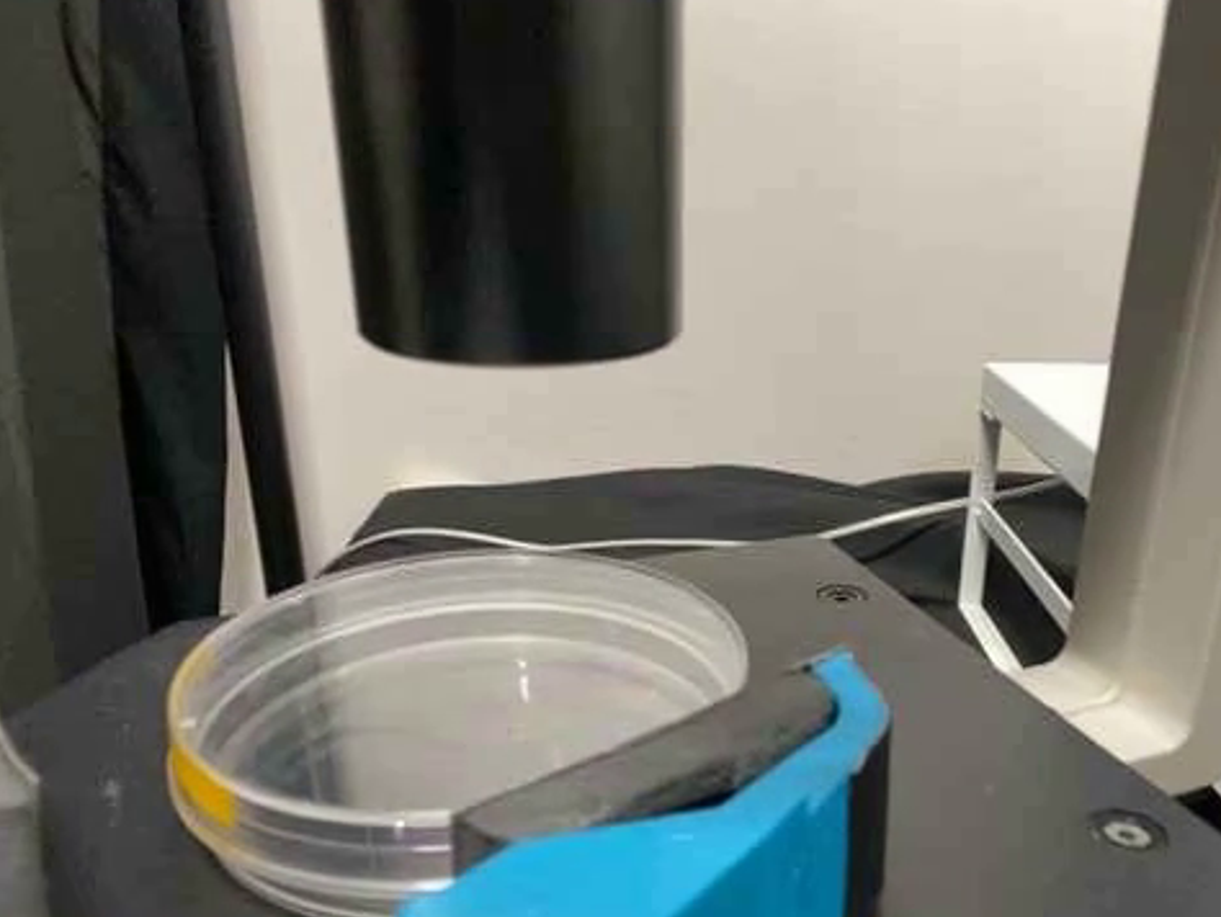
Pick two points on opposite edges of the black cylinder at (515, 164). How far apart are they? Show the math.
Real size: about 4.1 cm
Edge pixels: (341, 164), (676, 164)
Apparent size = 676 - 341 = 335 px
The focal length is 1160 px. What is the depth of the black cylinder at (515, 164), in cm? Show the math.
Distance from the camera = focal length * real size / apparent size = 1160 * 4.1 / 335 = 14.2 cm
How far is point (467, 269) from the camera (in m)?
0.143
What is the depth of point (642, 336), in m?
0.154
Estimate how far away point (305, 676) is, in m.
0.197
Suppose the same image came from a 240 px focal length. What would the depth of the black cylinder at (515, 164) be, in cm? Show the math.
Distance from the camera = focal length * real size / apparent size = 240 * 4.1 / 335 = 2.9 cm
